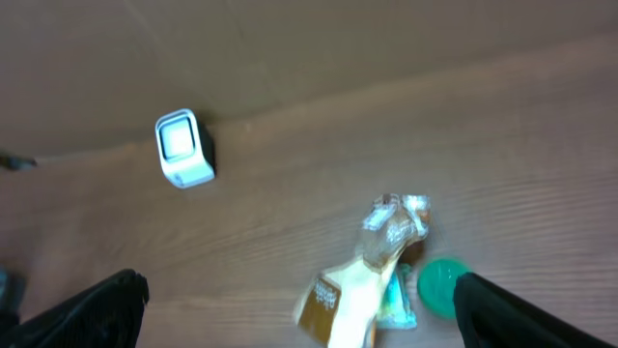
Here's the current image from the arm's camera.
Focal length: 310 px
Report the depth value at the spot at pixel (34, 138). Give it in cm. I'd say 78.8 cm.
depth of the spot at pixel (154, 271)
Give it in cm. About 57.7 cm.
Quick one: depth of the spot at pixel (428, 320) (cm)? The spot at pixel (428, 320) sits about 41.5 cm away.
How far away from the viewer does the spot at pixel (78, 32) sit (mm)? About 511 mm from the camera.
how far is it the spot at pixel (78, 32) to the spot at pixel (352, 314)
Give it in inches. Close to 23.6 in.
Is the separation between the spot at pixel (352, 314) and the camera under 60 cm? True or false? true
